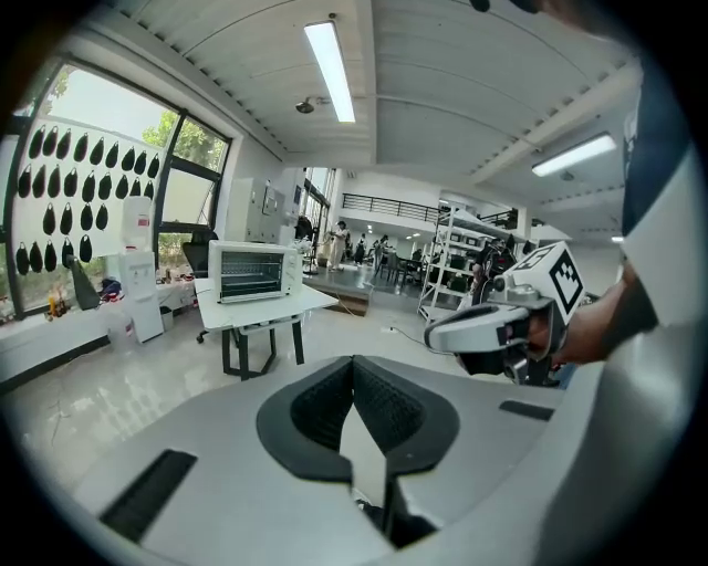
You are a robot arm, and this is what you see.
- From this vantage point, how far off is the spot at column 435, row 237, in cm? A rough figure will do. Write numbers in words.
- two hundred eighty-nine centimetres
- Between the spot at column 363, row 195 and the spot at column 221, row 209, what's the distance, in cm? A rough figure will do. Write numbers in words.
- four hundred six centimetres
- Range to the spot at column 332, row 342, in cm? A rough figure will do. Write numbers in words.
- one hundred eighty-four centimetres
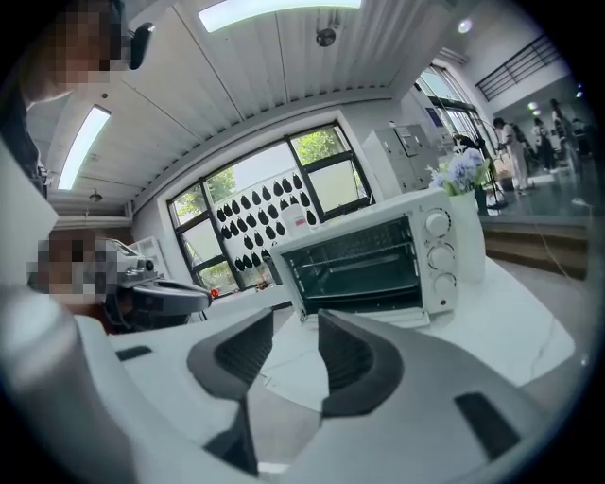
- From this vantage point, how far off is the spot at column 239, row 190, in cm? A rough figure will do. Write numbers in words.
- two hundred twenty-eight centimetres
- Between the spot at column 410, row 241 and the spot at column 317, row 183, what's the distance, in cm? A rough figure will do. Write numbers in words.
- two hundred twenty-one centimetres
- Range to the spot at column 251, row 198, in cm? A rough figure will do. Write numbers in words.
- two hundred twenty-eight centimetres
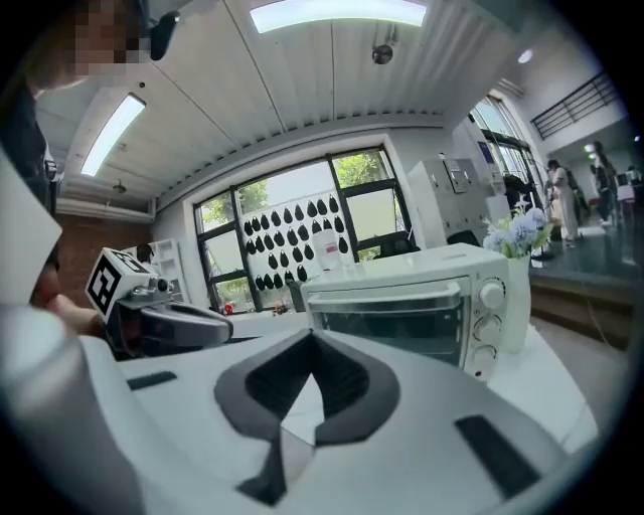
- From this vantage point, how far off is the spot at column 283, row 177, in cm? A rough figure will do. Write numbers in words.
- two hundred thirty-two centimetres
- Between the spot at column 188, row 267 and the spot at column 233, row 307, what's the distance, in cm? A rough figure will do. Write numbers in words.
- one hundred six centimetres
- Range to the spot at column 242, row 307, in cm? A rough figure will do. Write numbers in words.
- two hundred forty-one centimetres
